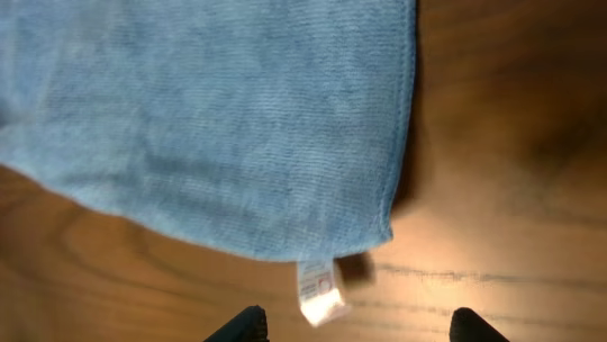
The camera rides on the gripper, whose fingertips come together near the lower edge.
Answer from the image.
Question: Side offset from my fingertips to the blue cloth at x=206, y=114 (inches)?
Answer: Best guess: 3 inches left.

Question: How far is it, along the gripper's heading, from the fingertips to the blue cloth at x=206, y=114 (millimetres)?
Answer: 116 millimetres ahead.

